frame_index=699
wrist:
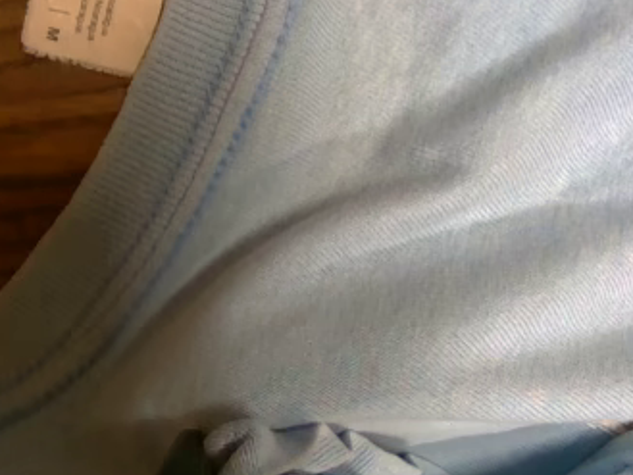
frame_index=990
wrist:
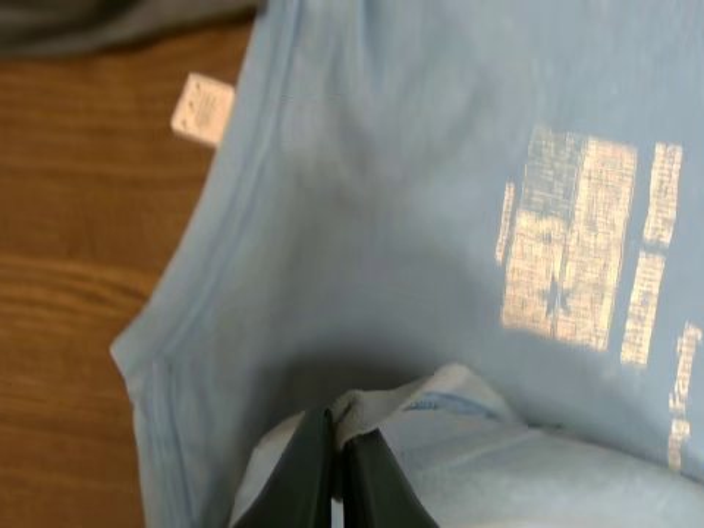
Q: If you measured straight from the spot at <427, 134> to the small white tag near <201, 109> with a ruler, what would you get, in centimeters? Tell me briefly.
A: Approximately 10.2 centimetres.
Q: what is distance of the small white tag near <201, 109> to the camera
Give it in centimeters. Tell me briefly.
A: Somewhere near 21.2 centimetres.
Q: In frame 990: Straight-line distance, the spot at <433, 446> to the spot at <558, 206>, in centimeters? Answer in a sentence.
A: That's roughly 12.0 centimetres.
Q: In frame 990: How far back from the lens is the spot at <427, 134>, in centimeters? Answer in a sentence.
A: Its depth is about 21.4 centimetres.
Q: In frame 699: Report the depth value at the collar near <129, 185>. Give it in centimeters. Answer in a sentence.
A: Its depth is about 11.3 centimetres.
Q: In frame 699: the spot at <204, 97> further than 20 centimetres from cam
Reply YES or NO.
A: NO
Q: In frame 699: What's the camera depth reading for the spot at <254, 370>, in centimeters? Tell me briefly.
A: 11.9 centimetres, roughly.
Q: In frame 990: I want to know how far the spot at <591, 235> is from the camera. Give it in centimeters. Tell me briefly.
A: Looks like 21.6 centimetres.
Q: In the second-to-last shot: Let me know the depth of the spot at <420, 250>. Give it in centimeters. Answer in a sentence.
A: It's roughly 12.9 centimetres from the lens.
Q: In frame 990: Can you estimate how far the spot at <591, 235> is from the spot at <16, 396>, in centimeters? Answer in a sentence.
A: It comes to 27.1 centimetres.
